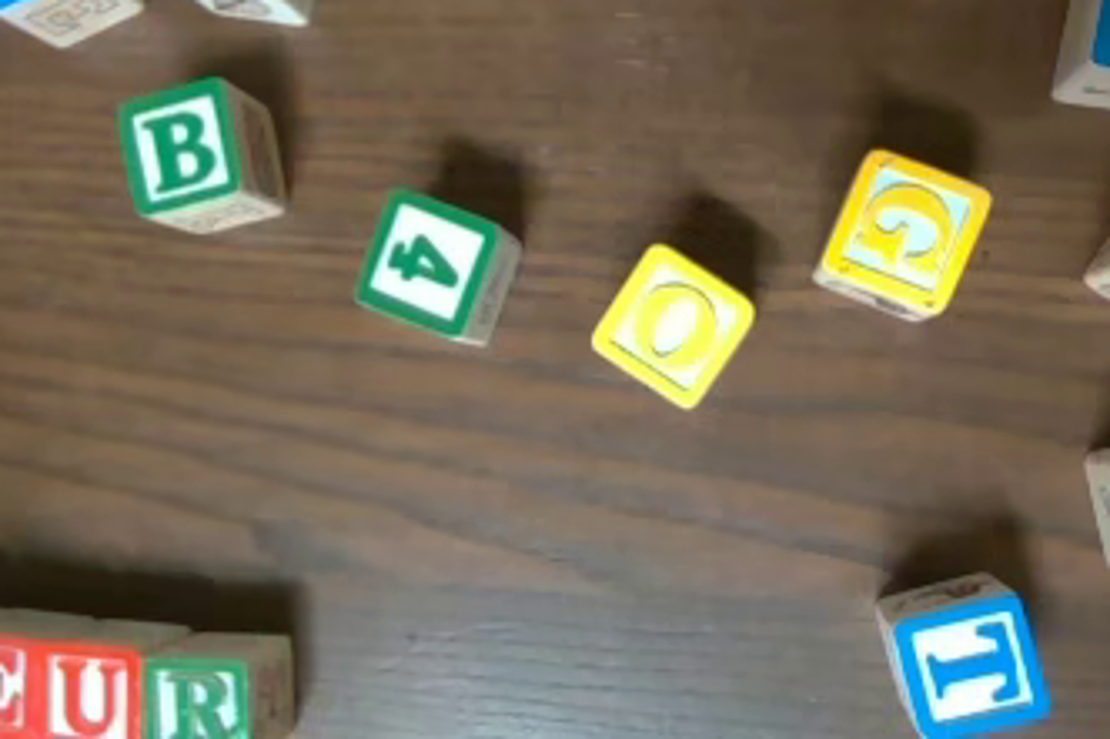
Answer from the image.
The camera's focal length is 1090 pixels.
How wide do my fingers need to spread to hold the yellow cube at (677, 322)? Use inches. 1.2
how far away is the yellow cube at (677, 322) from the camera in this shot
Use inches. 10.1
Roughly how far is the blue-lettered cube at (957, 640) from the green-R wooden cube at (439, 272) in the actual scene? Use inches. 5.9
